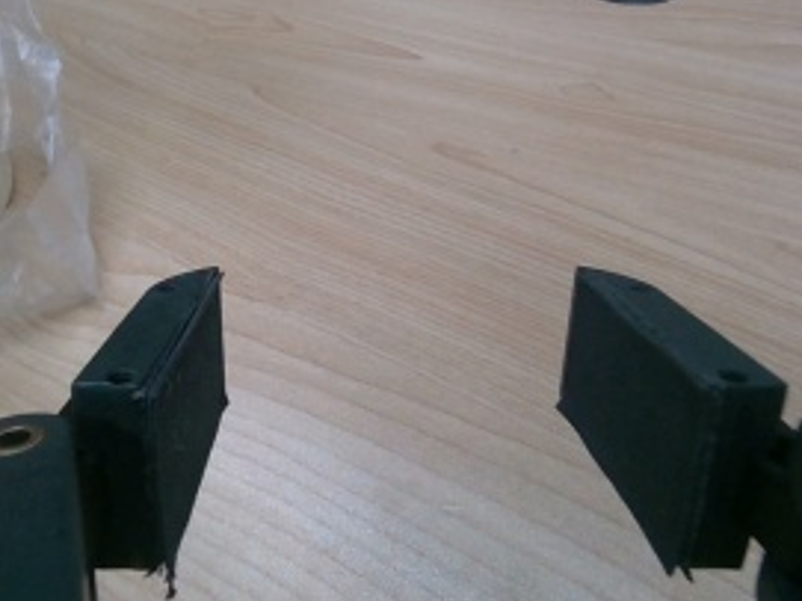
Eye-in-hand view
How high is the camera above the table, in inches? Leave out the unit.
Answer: 6.2
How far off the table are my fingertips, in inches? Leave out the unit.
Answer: 2.7
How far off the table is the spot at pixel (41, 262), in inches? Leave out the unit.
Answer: 0.8
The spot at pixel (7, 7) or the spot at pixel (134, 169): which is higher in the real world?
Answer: spot at pixel (7, 7)
